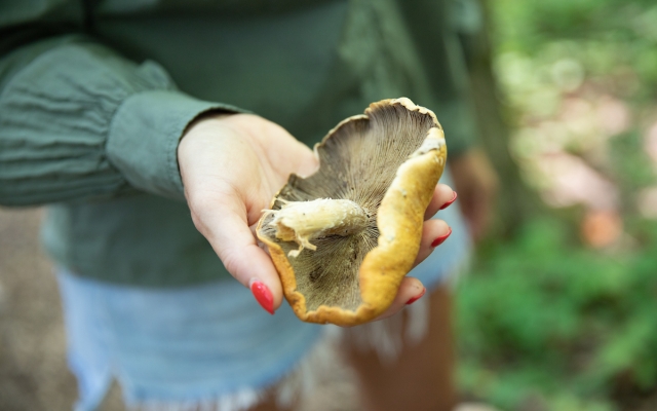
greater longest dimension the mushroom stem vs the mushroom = mushroom
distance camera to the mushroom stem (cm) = 40.6
